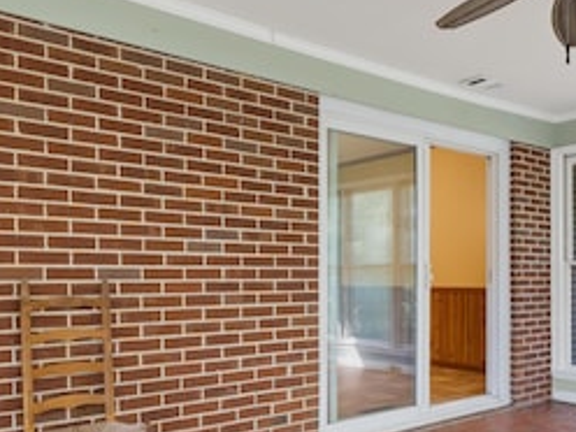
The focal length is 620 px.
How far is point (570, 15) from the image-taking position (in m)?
2.58

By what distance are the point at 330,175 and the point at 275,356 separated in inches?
49.4

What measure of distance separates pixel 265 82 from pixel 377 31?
0.73 metres

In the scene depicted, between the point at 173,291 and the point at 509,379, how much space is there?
3.11 metres

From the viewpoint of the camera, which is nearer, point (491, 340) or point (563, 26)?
point (563, 26)

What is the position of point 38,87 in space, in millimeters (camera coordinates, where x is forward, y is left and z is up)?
(3156, 1105, 569)

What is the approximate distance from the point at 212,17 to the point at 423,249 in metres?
2.16

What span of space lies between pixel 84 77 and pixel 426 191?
2.48 metres

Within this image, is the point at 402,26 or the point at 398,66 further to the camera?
the point at 398,66

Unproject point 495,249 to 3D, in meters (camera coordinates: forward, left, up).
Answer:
(5.15, -1.81, -0.29)

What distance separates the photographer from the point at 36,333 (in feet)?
9.74

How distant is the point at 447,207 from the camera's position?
718 cm

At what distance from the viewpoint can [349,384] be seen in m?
4.30

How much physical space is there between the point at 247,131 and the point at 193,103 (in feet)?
1.14

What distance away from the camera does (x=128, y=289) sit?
3.32m

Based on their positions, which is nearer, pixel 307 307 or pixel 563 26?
pixel 563 26

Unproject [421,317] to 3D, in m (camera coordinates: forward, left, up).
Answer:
(4.57, -1.03, -0.77)

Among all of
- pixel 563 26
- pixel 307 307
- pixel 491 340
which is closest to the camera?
pixel 563 26

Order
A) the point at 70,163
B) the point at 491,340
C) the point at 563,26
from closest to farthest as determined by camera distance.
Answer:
the point at 563,26
the point at 70,163
the point at 491,340

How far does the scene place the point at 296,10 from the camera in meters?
3.57

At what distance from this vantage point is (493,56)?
4.07 metres

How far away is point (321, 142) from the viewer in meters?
4.12

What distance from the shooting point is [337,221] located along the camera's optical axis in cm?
425
